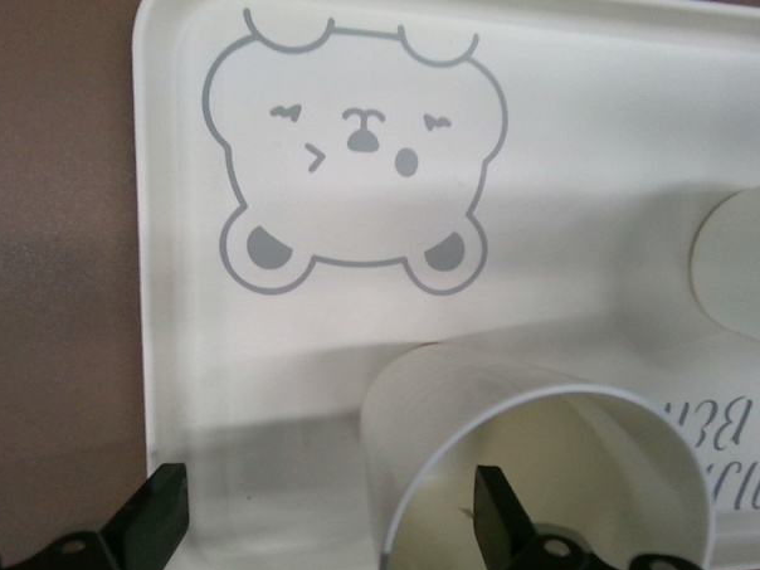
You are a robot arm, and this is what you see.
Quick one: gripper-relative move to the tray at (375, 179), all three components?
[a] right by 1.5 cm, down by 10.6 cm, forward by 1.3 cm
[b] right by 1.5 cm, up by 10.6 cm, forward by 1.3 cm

b

